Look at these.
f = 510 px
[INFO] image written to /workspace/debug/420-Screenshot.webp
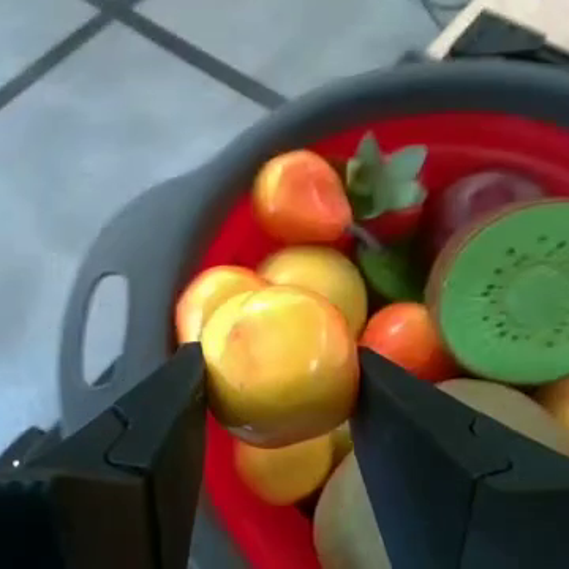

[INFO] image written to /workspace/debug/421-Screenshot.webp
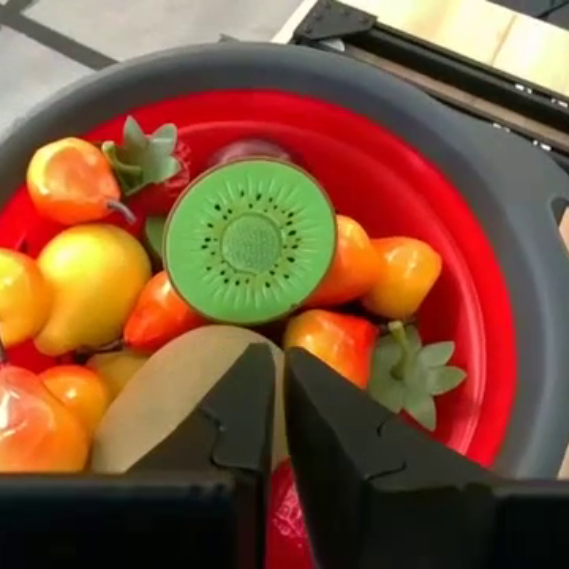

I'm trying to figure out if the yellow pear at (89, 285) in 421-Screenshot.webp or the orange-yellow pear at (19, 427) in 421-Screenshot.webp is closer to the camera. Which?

the orange-yellow pear

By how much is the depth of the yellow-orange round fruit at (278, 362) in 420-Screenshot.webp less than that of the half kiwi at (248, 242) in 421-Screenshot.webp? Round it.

6 centimeters

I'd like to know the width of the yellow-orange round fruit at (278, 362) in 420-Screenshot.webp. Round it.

3 centimeters

